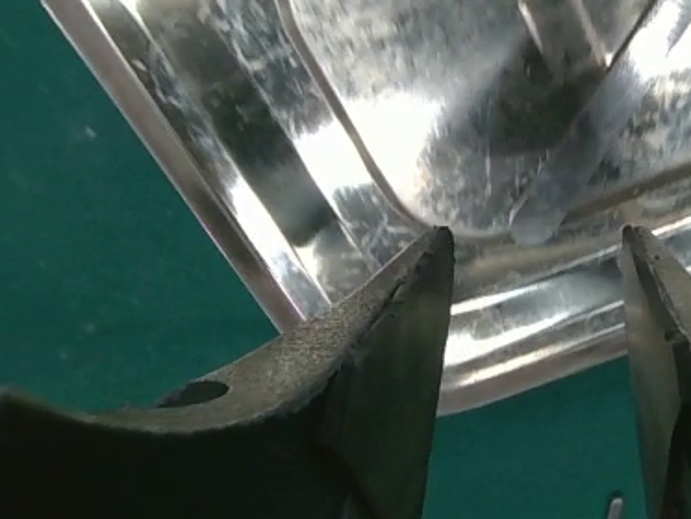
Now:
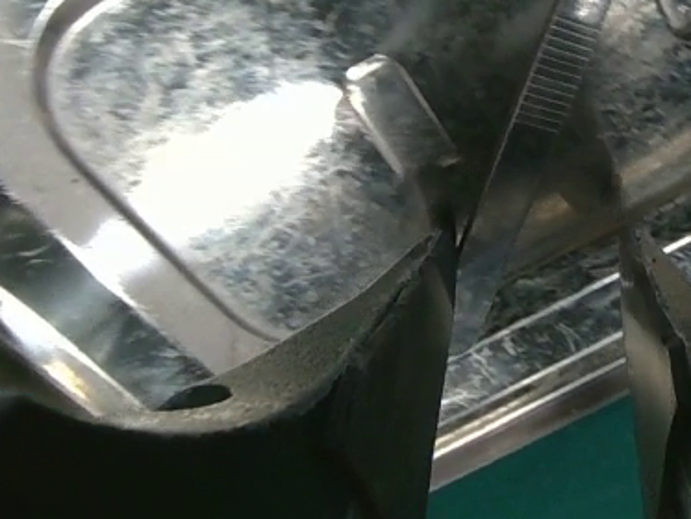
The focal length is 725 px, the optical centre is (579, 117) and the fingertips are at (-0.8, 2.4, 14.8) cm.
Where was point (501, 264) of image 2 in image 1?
[620, 183]
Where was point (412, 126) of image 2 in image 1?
[572, 37]
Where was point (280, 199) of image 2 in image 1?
[451, 89]
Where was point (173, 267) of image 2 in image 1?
[352, 143]
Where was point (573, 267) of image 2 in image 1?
[687, 193]
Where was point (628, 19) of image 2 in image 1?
out of view
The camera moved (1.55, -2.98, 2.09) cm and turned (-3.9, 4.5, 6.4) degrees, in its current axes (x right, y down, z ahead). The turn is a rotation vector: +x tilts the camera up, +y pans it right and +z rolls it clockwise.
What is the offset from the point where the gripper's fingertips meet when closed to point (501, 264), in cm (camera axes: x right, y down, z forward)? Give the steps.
Same point in image 1: (620, 183)
Lens distortion: small
Without the rotation = (620, 183) rotated by (3.9, -4.5, -6.4) degrees = (567, 132)
Parallax in y = 132 − 264 = -132 px
Pixels from centre = 132 − 117 = 15 px
Depth = (focal length × move down − pixels from centre × move ahead) ÷ parallax = (725 × (-2.98) − 15 × 2.09) ÷ (-132) = (-2160.5 − 31.35) ÷ (-132) = -2191.85 ÷ (-132) = 16.6 cm
Right of the camera = (x − centre x) × depth ÷ focal length = (501 − 579) × 16.6 ÷ 725 = -1.8 cm
Down from the camera = (y − centre y) × depth ÷ focal length = (264 − 117) × 16.6 ÷ 725 = 3.4 cm
From the fingertips = (right, down, depth) − fingertips = (-1.8, 3.4, 16.6) − (-0.8, 2.4, 14.8) = (-1.0, 1.0, 1.8) cm
Would closing now pinch that exact spot? no
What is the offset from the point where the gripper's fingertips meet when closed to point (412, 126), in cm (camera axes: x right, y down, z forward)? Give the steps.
Same point in image 1: (572, 37)
Lens distortion: small
Without the rotation = (572, 37) rotated by (3.9, -4.5, -6.4) degrees = (503, -9)
Parallax in y = -9 − 126 = -135 px
Pixels from centre = -9 − 117 = -126 px
Depth = (focal length × move down − pixels from centre × move ahead) ÷ parallax = (725 × (-2.98) − (-126) × 2.09) ÷ (-135) = (-2160.5 − (-263.34)) ÷ (-135) = -1897.16 ÷ (-135) = 14.1 cm
Right of the camera = (x − centre x) × depth ÷ focal length = (412 − 579) × 14.1 ÷ 725 = -3.2 cm
Down from the camera = (y − centre y) × depth ÷ focal length = (126 − 117) × 14.1 ÷ 725 = 0.2 cm
From the fingertips = (right, down, depth) − fingertips = (-3.2, 0.2, 14.1) − (-0.8, 2.4, 14.8) = (-2.4, -2.2, -0.7) cm
Would closing now pinch that exact spot? no
